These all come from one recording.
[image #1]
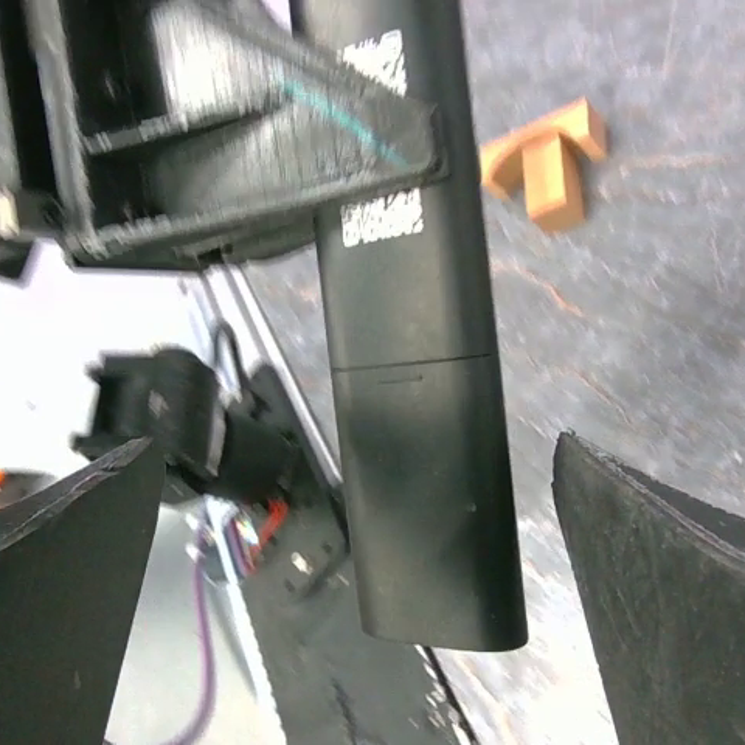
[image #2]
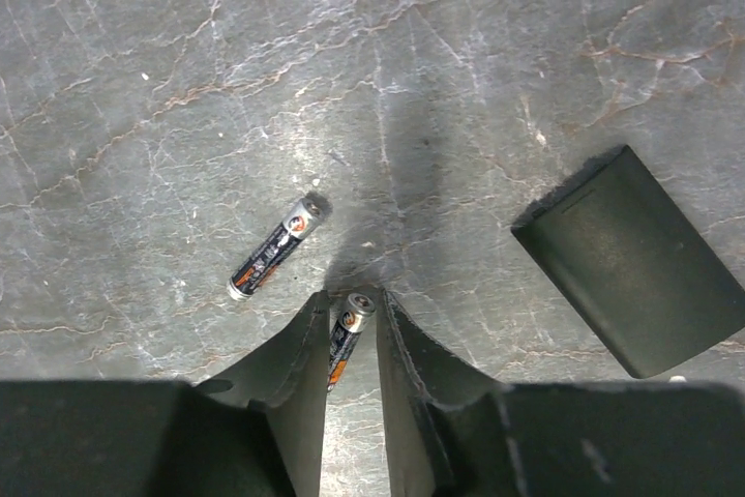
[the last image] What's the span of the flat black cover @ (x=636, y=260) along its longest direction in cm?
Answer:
6.1
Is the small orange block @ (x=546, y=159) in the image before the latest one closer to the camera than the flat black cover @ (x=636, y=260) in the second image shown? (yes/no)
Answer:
no
